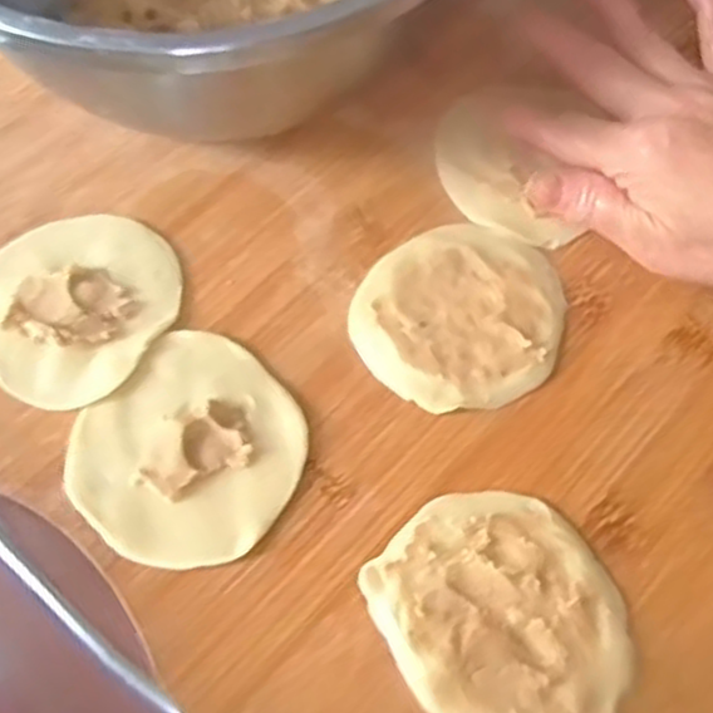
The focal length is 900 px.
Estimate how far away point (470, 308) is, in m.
0.347
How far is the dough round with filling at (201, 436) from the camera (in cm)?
31.9
